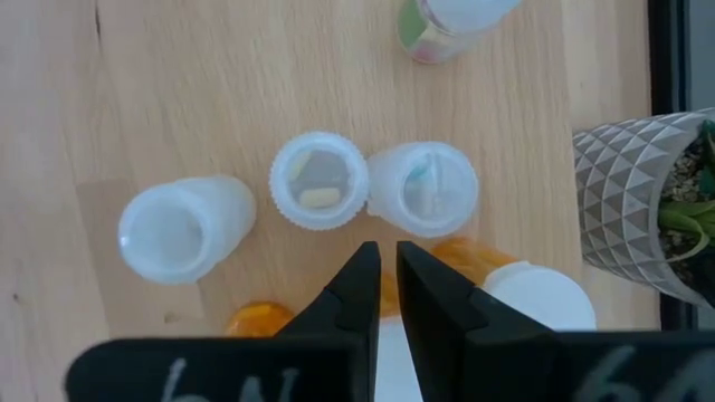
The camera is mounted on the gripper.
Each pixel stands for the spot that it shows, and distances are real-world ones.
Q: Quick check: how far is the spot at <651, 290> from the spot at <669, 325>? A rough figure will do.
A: 4 centimeters.
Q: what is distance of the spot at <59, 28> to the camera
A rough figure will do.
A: 28 centimeters.
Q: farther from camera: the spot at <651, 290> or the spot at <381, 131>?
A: The spot at <651, 290>.
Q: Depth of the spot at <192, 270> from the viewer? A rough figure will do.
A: 11 centimeters.
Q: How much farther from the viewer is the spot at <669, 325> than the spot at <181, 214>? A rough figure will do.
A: 24 centimeters.
